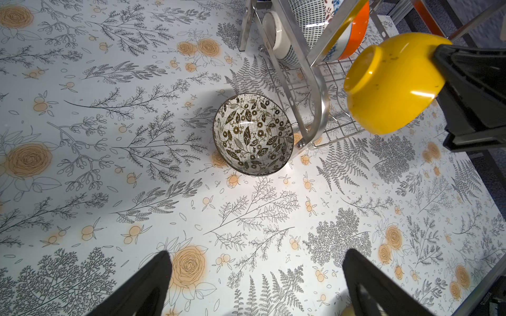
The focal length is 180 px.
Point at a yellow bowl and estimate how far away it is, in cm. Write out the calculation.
Location: (394, 81)
Opposite edges: (370, 45), (427, 106)
Span in pixels = sqrt((427 - 370)^2 + (106 - 45)^2) = 83 px
Actual span ≈ 8.5 cm
Depth = focal length * actual span / span in pixels = 180 * 8.5 / 83 = 18.4 cm
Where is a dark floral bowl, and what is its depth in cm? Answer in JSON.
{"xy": [252, 127], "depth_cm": 30.0}
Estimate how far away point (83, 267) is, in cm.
19.6
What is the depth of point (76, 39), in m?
0.265
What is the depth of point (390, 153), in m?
0.409
